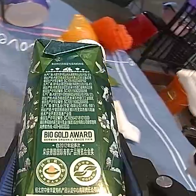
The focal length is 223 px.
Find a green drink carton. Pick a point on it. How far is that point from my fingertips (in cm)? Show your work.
Where the fingertips would meet: at (69, 141), depth ≈ 13.1 cm
Green drink carton: at (68, 108), depth ≈ 10.9 cm
Forward = object depth - fingertip depth = 10.9 - 13.1 = -2.2 cm
Right of the fingertips ≈ 0.0 cm
Down from the fingertips ≈ -2.2 cm
Distance = √(forward² + right² + down²) = √((-2.2)² + 0.0² + (-2.2)²) = 3.1 cm
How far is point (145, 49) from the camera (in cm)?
173.5
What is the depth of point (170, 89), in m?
1.722
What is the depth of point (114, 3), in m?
2.739
